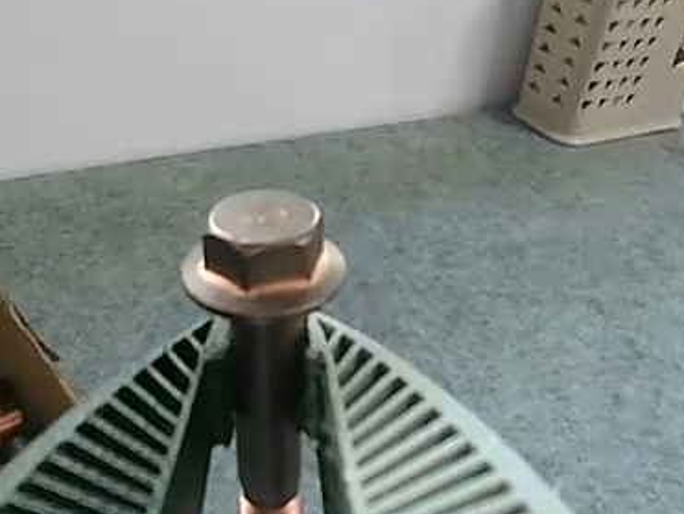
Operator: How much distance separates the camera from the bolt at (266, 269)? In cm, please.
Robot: Around 10.6 centimetres.
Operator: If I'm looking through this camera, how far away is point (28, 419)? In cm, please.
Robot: Around 32.0 centimetres.
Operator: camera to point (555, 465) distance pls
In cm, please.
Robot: Around 36.7 centimetres.
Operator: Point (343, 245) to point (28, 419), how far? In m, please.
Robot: Around 0.216 metres.
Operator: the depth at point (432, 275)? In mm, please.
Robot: Around 474 millimetres.
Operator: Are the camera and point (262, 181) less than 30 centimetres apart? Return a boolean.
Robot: False
